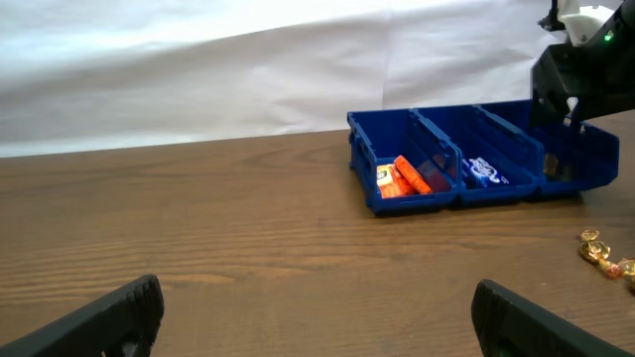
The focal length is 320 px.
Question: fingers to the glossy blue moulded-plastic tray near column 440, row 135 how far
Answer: The fingertips are 13.7 inches from the glossy blue moulded-plastic tray near column 440, row 135.

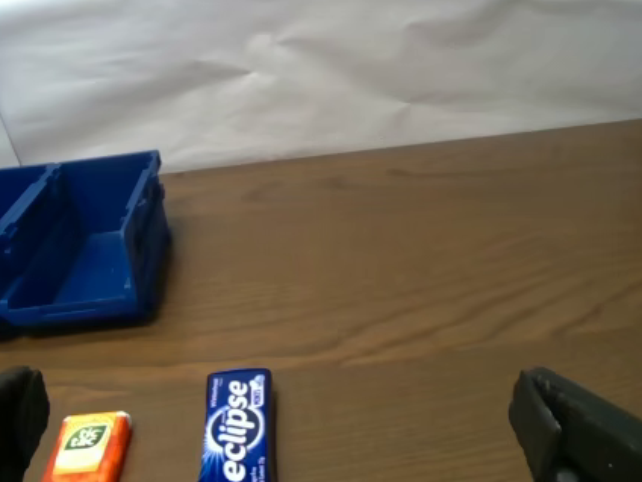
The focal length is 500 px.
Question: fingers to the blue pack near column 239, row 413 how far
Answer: The fingertips are 7.5 inches from the blue pack near column 239, row 413.

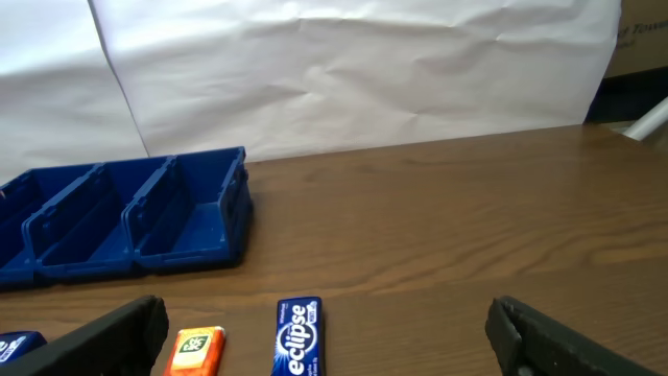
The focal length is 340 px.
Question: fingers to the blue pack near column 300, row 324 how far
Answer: The fingertips are 7.5 inches from the blue pack near column 300, row 324.

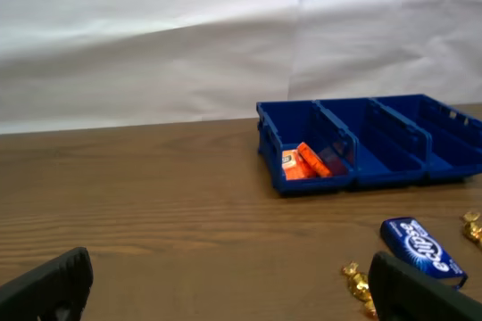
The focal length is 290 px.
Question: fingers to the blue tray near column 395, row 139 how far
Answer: The fingertips are 16.7 inches from the blue tray near column 395, row 139.

